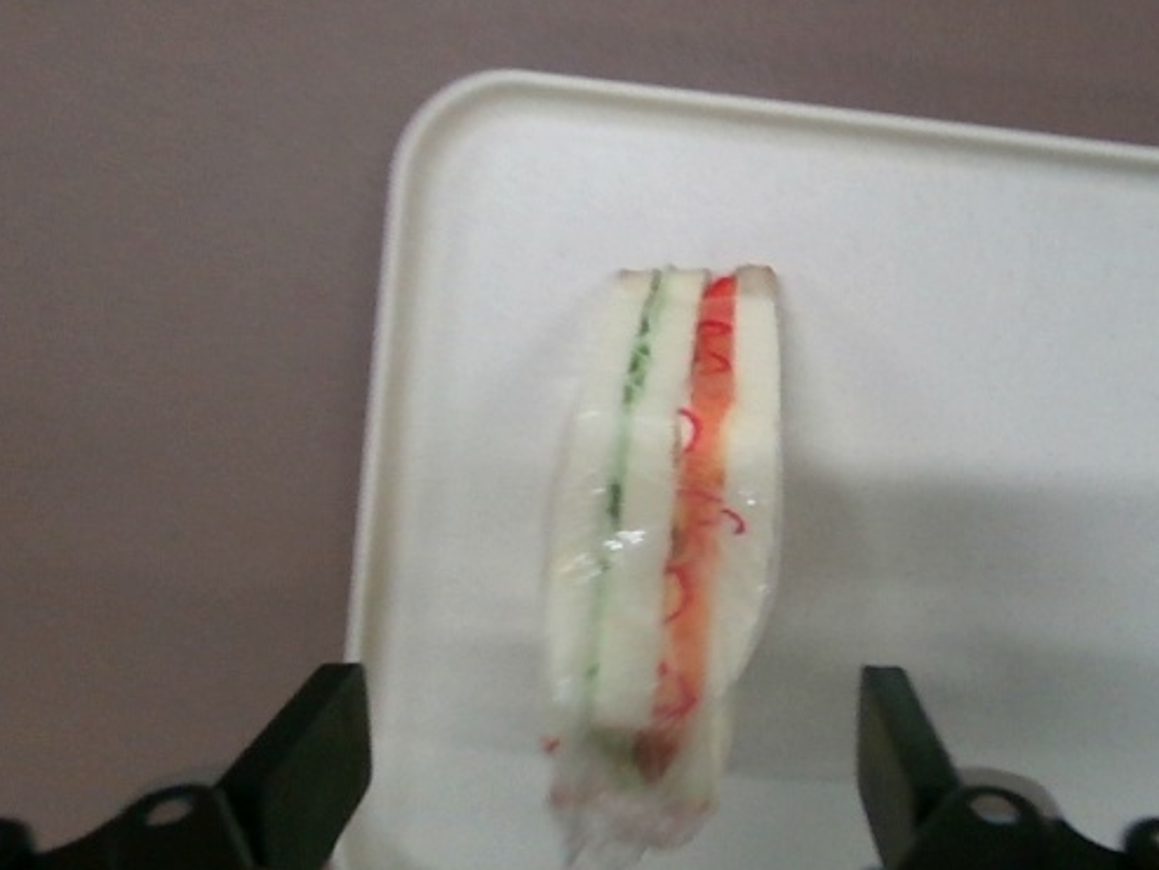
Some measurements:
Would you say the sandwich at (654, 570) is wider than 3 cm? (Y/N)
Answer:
Y.
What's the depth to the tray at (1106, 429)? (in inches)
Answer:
10.4 in.
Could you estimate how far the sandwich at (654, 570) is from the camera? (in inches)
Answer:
7.5 in.
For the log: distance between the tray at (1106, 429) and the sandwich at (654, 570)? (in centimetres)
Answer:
15.0 cm.
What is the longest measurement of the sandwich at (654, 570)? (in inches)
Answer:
5.7 in.
